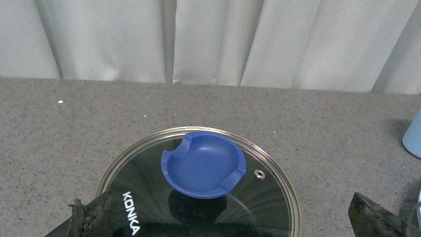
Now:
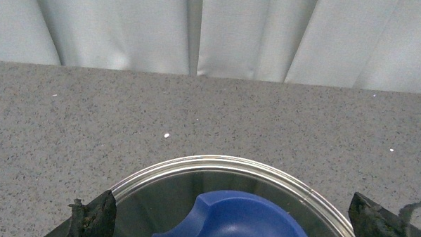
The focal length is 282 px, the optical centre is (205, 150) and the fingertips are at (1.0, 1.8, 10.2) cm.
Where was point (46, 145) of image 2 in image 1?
[60, 138]
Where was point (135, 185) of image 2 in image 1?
[138, 148]
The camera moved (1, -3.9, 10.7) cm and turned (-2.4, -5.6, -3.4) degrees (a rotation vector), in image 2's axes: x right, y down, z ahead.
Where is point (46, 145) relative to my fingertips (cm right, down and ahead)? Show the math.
Match in image 1: (60, 138)
Lens distortion: small
With the camera's turn undone = (60, 138) rotated by (2.4, 5.6, 3.4) degrees = (94, 119)
Parallax in x = 94 - 46 = 48 px
Pixels from centre = 94 - 205 = -111 px
Depth = (focal length · move right - pixels from centre · move ahead) / parallax = (282 · 1 - (-111) · 10.7) / 48 = (282 - (-1187.7)) / 48 = 1469.7 / 48 = 30.6 cm
Right of the camera ≈ -17.5 cm
Down from the camera ≈ -0.5 cm
From the fingertips = (right, down, depth) - fingertips = (-17.5, -0.5, 30.6) - (1.0, 1.8, 10.2) = (-18.5, -2.3, 20.4) cm
Would closing now pinch that exact spot? no
